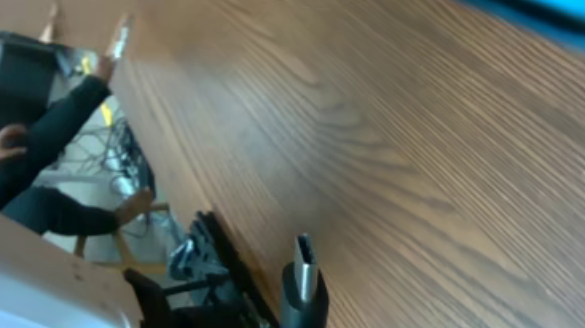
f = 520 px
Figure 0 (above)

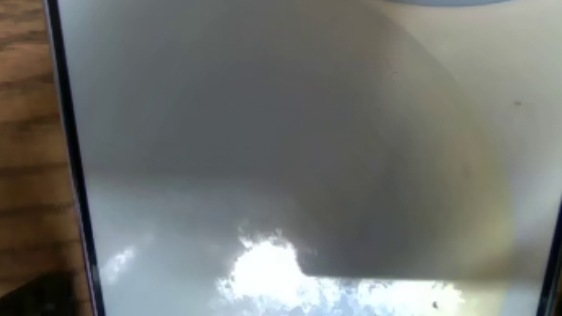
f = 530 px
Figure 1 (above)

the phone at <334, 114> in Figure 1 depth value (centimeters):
7
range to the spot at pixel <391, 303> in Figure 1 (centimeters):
9
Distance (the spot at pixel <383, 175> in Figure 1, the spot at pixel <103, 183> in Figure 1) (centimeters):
4
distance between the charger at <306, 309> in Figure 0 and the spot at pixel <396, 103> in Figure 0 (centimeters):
34
